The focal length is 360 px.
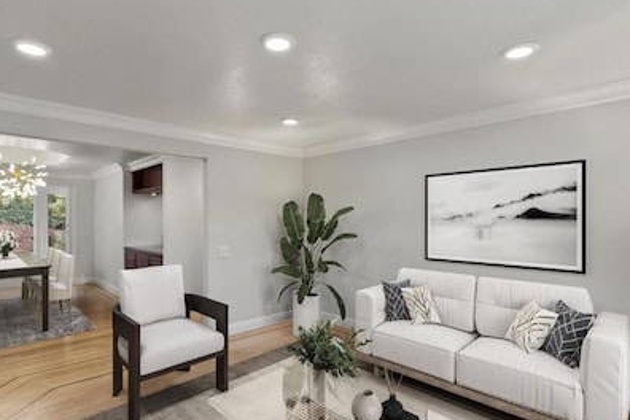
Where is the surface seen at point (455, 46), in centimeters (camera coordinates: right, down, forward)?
(84, -98, 223)

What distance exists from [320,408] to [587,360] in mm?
1676

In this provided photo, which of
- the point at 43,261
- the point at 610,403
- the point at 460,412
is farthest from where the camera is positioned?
the point at 43,261

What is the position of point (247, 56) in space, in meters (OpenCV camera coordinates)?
(-0.44, -0.97, 2.26)

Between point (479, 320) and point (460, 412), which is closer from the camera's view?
point (460, 412)

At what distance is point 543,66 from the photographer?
2522 millimetres

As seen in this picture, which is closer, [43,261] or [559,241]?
[559,241]

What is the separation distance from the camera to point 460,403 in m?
2.82

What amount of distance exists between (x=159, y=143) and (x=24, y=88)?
126 cm

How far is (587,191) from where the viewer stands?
3007 millimetres

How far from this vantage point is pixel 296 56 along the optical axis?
2278mm

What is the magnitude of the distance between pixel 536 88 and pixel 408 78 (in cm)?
110

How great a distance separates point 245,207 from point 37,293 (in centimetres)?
362

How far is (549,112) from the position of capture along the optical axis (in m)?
3.20

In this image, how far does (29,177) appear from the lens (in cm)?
549

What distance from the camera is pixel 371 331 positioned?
3.25 metres

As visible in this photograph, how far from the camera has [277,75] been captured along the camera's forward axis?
8.43 feet

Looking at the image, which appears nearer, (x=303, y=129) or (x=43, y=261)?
(x=303, y=129)

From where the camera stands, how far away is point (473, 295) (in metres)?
3.27

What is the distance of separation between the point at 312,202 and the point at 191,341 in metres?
2.29

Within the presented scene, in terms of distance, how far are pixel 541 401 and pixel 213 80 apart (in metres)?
3.13

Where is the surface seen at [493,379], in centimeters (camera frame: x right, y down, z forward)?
(124, 119, 252)

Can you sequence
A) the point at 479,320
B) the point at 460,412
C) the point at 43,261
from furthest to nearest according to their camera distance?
the point at 43,261, the point at 479,320, the point at 460,412
